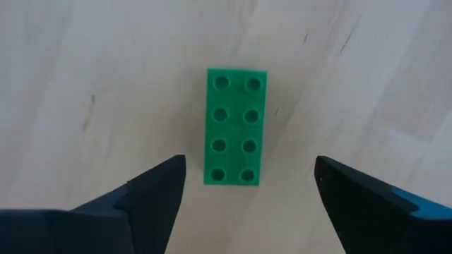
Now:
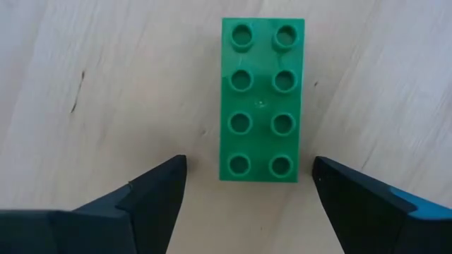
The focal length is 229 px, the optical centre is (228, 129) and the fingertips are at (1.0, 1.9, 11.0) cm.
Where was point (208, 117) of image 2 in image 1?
[195, 130]
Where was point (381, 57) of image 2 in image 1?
[324, 92]
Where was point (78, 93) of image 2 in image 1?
[88, 112]
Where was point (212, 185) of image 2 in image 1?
[197, 187]
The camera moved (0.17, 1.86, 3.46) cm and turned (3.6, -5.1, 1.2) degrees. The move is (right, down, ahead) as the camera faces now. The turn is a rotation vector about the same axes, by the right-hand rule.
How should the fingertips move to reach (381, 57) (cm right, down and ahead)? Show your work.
In image 1: (324, 92)
Lens distortion: small
With the camera's turn undone = (324, 92) rotated by (-3.6, 5.1, -1.2) degrees = (347, 103)
Parallax in y = 103 - 57 = 46 px
Pixels from centre = 103 - 129 = -26 px
Depth = (focal length * move down - pixels from centre * move ahead) / parallax = (229 * 1.86 - (-26) * 3.46) / 46 = (425.94 - (-89.96)) / 46 = 515.9 / 46 = 11.2 cm
Right of the camera = (x - centre x) * depth / focal length = (381 - 228) * 11.2 / 229 = 7.5 cm
Down from the camera = (y - centre y) * depth / focal length = (57 - 129) * 11.2 / 229 = -3.5 cm
Offset = (right, down, depth) - fingertips = (7.5, -3.5, 11.2) - (1.0, 1.9, 11.0) = (6.5, -5.4, 0.2) cm
If I closed now, would that point be between the fingertips? no
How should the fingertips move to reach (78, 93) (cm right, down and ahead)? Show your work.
In image 1: (88, 112)
Lens distortion: small
With the camera's turn undone = (88, 112) rotated by (-3.6, 5.1, -1.2) degrees = (115, 129)
Parallax in x = 115 - 78 = 37 px
Pixels from centre = 115 - 228 = -113 px
Depth = (focal length * move right - pixels from centre * move ahead) / parallax = (229 * 0.17 - (-113) * 3.46) / 37 = (38.93 - (-390.98)) / 37 = 429.91 / 37 = 11.6 cm
Right of the camera = (x - centre x) * depth / focal length = (78 - 228) * 11.6 / 229 = -7.6 cm
Down from the camera = (y - centre y) * depth / focal length = (93 - 129) * 11.6 / 229 = -1.8 cm
Offset = (right, down, depth) - fingertips = (-7.6, -1.8, 11.6) - (1.0, 1.9, 11.0) = (-8.6, -3.7, 0.6) cm
If I closed now, would that point be between the fingertips? no
